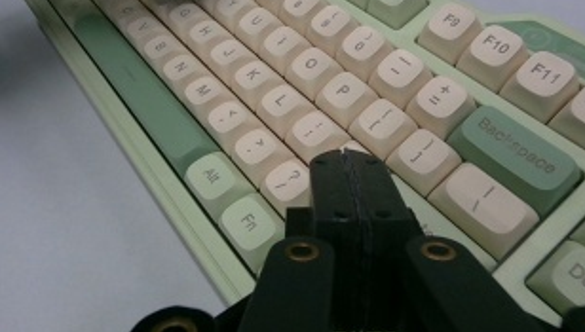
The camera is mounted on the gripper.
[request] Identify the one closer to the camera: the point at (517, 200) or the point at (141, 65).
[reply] The point at (517, 200).
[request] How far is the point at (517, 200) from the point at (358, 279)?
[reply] About 3 inches.
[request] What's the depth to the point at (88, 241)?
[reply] About 7 inches.
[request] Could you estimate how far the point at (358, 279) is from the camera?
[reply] About 3 inches.
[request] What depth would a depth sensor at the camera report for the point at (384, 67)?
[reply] About 6 inches.
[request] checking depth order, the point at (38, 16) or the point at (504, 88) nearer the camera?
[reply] The point at (504, 88).
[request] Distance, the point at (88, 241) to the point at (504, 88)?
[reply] About 7 inches.
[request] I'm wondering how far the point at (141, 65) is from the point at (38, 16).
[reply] About 4 inches.
